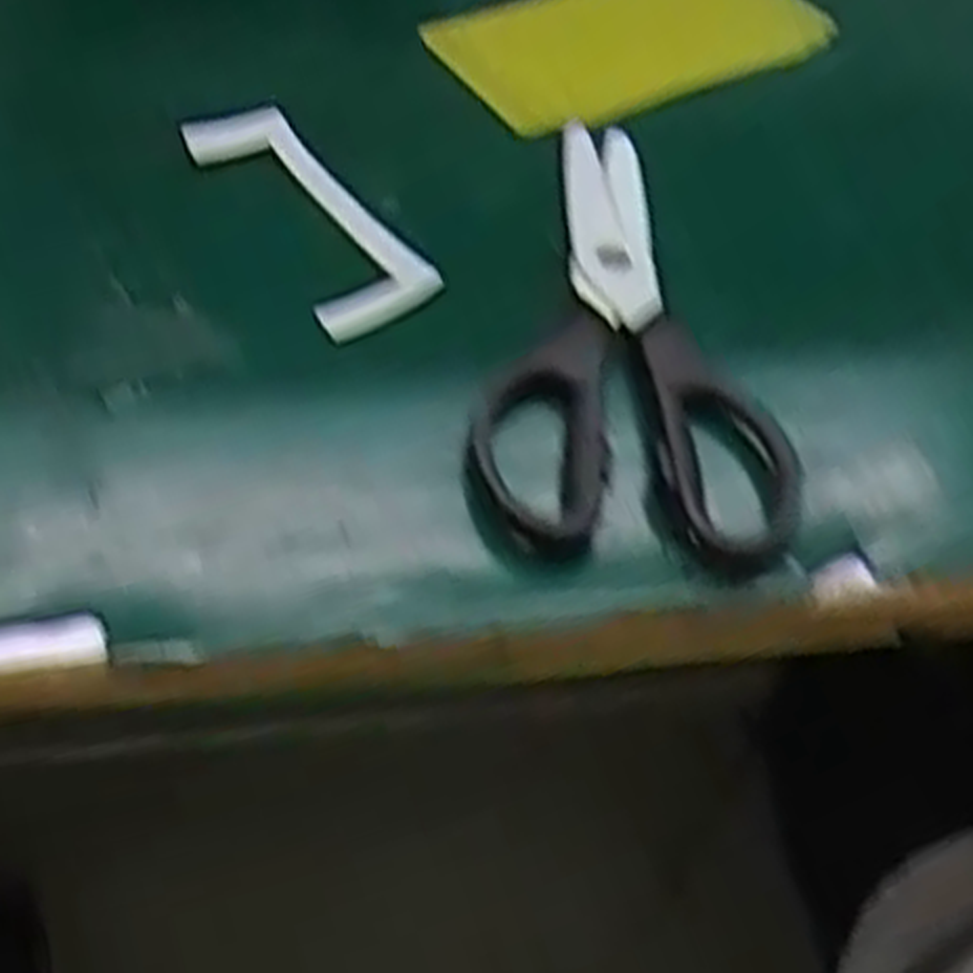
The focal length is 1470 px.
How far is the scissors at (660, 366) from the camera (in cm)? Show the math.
Opposite edges: (564, 127), (788, 550)
Actual size parallel to the image plane ≈ 14.6 cm
Size in the image = √((788 − 564)² + (550 − 127)²) = 479 px
Distance from the camera = focal length × actual size / size in the image = 1470 × 14.6 / 479 = 44.8 cm
